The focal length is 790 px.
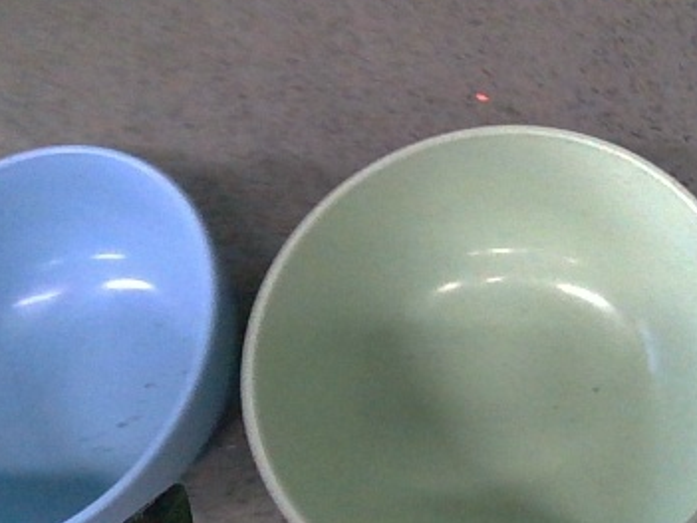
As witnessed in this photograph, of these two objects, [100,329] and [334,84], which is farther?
[334,84]

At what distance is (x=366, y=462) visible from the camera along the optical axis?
0.809ft

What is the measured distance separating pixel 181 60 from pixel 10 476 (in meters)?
0.191

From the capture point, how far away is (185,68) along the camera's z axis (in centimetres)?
36.7

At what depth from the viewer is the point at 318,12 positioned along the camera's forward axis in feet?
1.176

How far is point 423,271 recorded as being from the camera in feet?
0.844

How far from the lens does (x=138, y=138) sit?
0.355 metres

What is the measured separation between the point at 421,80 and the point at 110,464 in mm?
188

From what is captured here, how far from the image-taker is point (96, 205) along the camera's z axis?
0.956 feet

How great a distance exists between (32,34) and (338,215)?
0.803ft

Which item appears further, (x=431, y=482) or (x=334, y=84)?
(x=334, y=84)

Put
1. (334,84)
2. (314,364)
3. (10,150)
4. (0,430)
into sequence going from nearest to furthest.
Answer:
1. (314,364)
2. (0,430)
3. (334,84)
4. (10,150)

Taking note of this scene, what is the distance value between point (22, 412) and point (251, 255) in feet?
0.330

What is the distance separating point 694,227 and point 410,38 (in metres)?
0.172

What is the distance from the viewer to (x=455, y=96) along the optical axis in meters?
0.315

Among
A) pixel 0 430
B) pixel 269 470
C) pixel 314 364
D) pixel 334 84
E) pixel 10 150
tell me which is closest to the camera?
pixel 269 470

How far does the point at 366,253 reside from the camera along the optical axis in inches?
9.69

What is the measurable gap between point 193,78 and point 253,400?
0.191m

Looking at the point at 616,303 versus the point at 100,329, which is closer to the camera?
the point at 616,303

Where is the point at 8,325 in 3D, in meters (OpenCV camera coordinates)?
(-0.125, 0.024, 0.306)

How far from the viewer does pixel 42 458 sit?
288 millimetres

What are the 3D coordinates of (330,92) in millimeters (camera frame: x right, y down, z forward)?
(-7, -69, 335)

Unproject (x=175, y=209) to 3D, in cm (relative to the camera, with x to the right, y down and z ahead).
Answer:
(-5.3, -1.6, 25.5)
